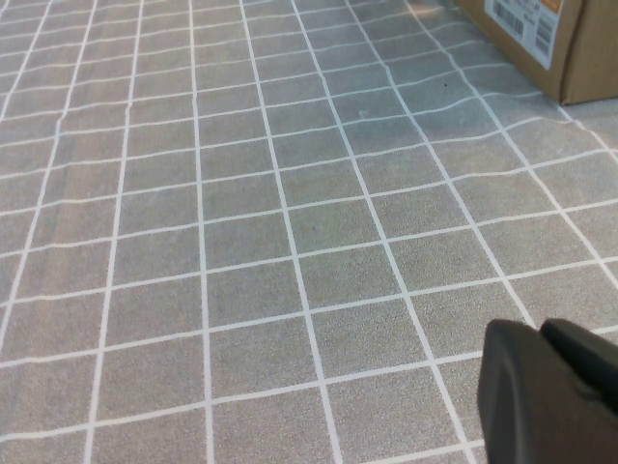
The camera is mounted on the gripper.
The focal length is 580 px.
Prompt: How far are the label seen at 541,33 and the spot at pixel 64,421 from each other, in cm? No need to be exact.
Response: 37 centimetres

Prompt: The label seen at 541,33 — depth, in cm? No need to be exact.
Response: 39 centimetres

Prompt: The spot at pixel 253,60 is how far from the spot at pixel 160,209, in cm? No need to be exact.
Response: 19 centimetres

